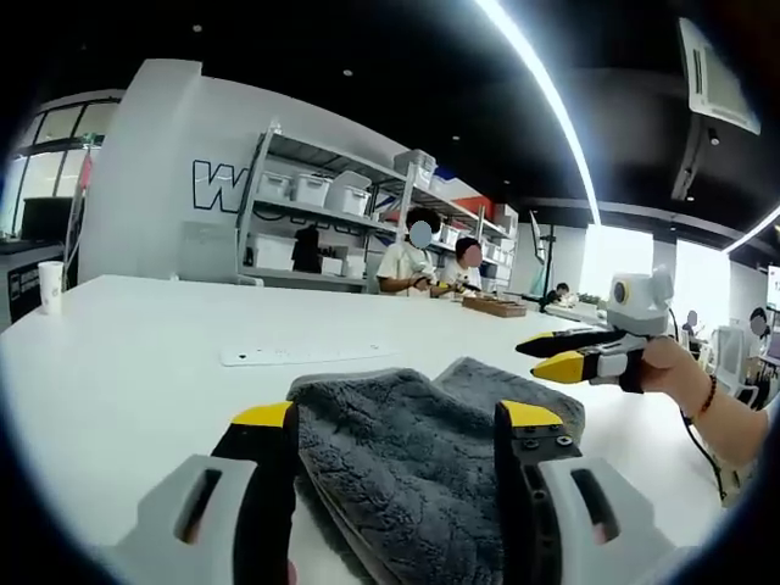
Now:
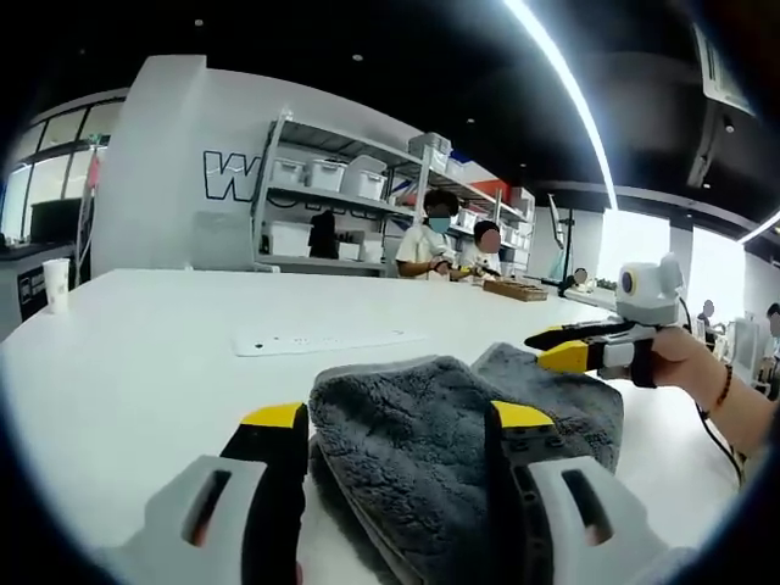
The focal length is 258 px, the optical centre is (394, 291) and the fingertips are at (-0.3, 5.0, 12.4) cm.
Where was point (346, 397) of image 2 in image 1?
[315, 399]
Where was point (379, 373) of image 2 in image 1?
[345, 381]
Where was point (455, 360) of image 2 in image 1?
[415, 372]
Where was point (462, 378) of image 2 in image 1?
[421, 388]
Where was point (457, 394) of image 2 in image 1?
[416, 402]
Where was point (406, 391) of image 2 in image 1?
[368, 397]
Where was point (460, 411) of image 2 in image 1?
[417, 416]
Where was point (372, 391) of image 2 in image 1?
[338, 396]
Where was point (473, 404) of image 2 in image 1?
[429, 410]
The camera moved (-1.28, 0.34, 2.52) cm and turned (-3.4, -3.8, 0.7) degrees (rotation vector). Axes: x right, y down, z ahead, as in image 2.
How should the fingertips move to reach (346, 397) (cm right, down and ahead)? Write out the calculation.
Same point in image 1: (315, 399)
Lens distortion: too large to triangulate
Depth by eye ~ 12.8 cm
Right of the camera ~ -2.6 cm
Down from the camera ~ 5.6 cm
Offset = (right, down, depth) - fingertips = (-2.6, 5.6, 12.8) - (-0.3, 5.0, 12.4) = (-2.3, 0.6, 0.4) cm
Would the fingertips close on that exact spot? maybe
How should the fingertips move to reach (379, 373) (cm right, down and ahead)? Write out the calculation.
Same point in image 1: (345, 381)
Lens distortion: too large to triangulate
Depth by eye ~ 14.5 cm
Right of the camera ~ -0.9 cm
Down from the camera ~ 4.8 cm
Offset = (right, down, depth) - fingertips = (-0.9, 4.8, 14.5) - (-0.3, 5.0, 12.4) = (-0.6, -0.2, 2.1) cm
Would the fingertips close on that exact spot? no
